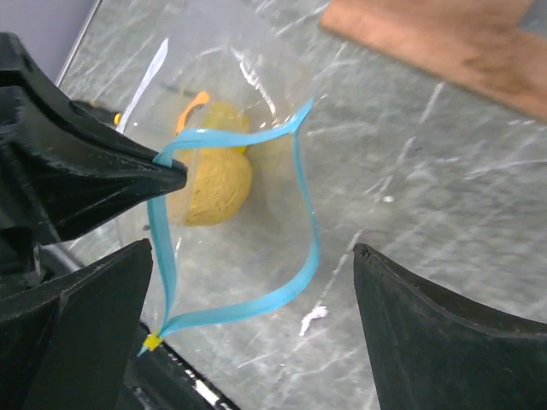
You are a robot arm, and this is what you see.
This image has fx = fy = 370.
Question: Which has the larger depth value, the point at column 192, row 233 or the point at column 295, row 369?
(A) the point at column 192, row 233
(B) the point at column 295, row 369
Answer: A

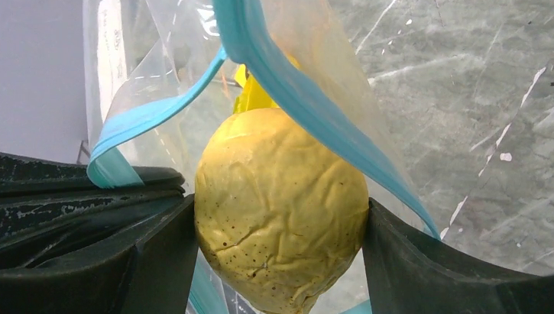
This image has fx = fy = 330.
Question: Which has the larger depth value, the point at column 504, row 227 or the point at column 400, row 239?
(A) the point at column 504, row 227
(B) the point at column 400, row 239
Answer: A

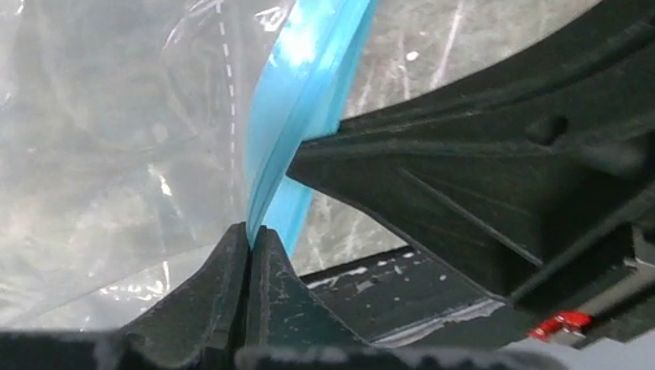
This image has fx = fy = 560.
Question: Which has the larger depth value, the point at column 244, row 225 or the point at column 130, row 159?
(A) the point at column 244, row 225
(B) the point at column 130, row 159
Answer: B

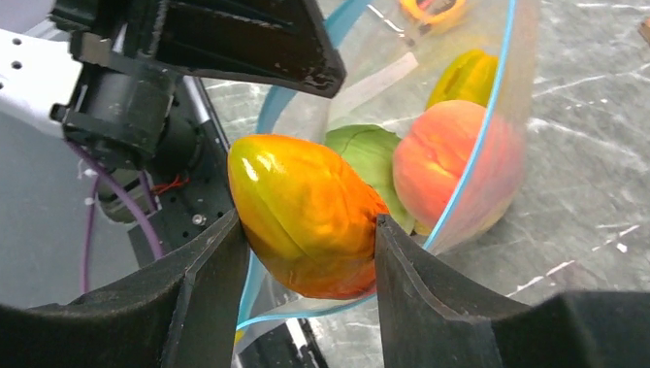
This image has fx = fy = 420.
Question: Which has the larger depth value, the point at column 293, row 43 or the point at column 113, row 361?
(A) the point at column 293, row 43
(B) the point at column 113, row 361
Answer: A

